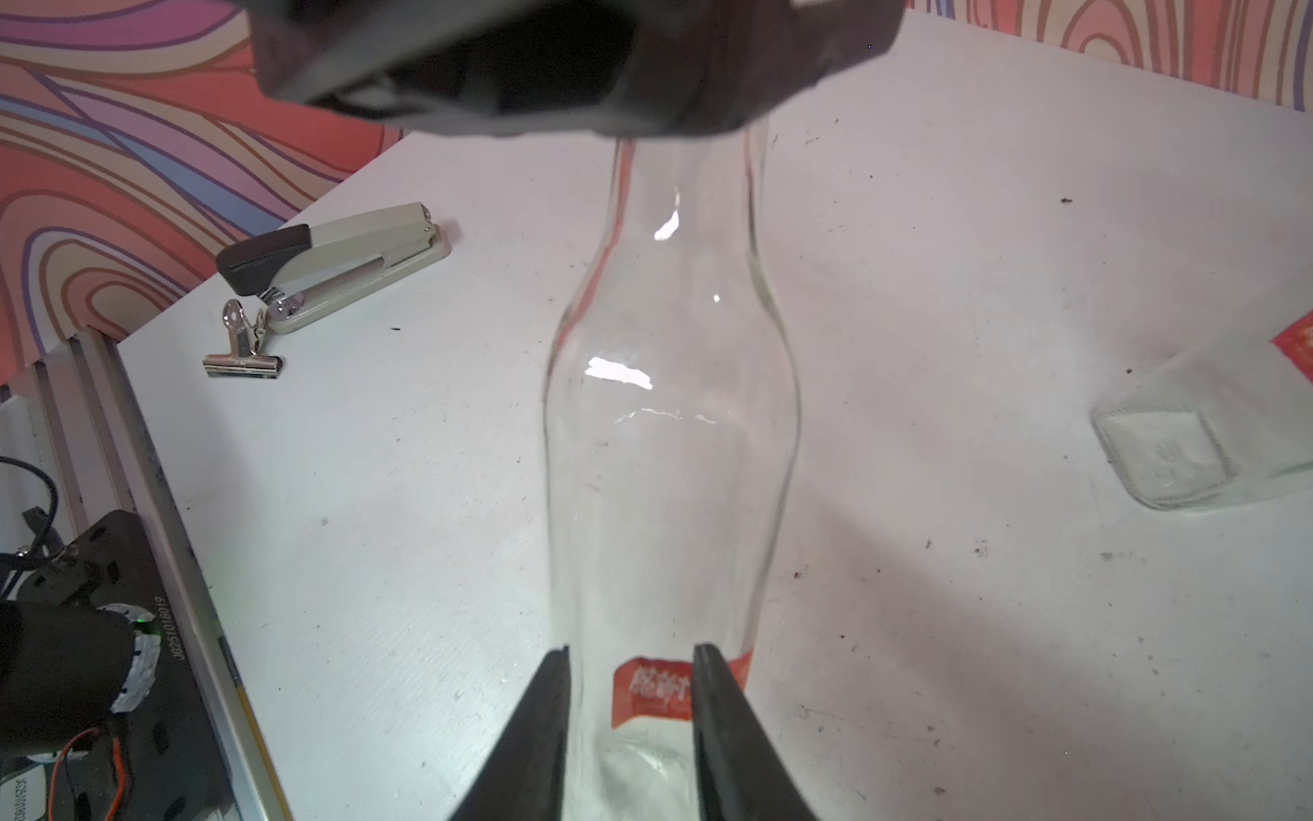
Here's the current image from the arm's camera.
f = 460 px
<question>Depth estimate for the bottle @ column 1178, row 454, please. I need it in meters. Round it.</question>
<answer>0.23</answer>
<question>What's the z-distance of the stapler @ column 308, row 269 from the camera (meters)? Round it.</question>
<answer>0.34</answer>
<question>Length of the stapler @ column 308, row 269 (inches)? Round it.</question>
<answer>6</answer>
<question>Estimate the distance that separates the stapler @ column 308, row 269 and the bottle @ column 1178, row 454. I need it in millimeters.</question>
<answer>536</answer>
